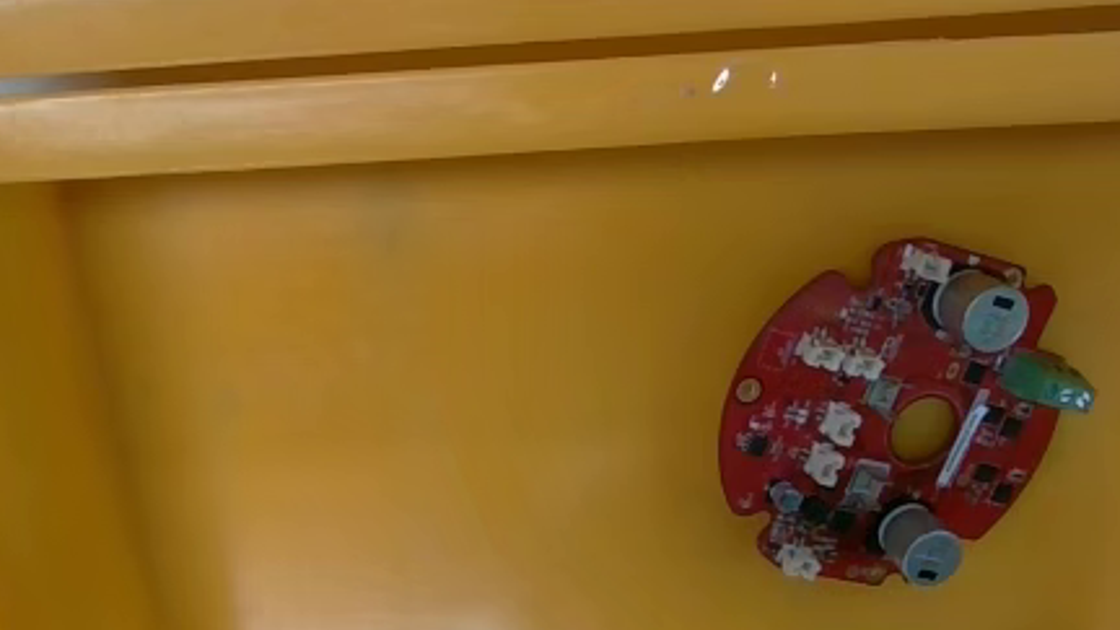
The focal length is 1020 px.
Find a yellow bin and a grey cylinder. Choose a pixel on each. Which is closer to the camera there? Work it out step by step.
Yellow bin: at (465, 397), depth: about 26.1 cm
Grey cylinder: at (981, 312), depth: about 22.8 cm
Compare the depths: 22.8 < 26.1
Closer: grey cylinder
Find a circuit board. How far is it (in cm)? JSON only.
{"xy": [812, 416], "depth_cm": 24.9}
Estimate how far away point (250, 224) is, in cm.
24.7
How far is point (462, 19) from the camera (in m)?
0.17
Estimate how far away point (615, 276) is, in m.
0.25
